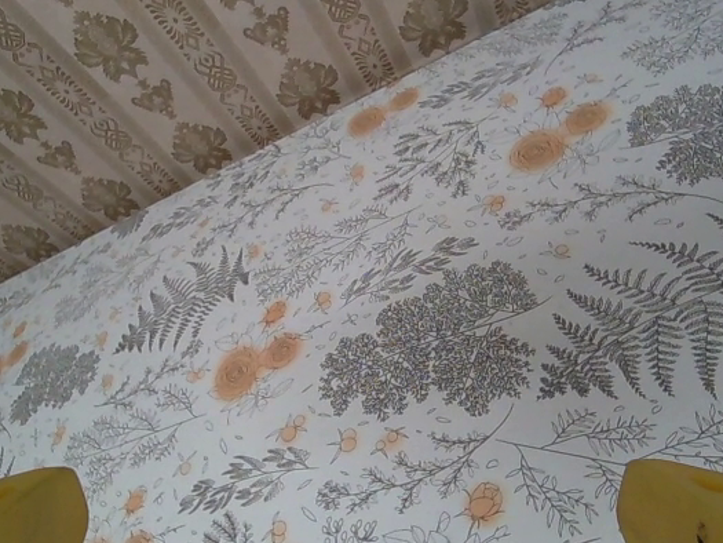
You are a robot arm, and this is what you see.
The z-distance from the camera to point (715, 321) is 28 cm.
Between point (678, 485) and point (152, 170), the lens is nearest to point (678, 485).
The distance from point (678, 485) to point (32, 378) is 61 cm.
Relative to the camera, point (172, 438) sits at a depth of 41 cm.
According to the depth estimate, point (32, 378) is 54 cm from the camera.
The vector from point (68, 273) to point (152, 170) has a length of 16 cm.
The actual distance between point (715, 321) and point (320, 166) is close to 35 cm.
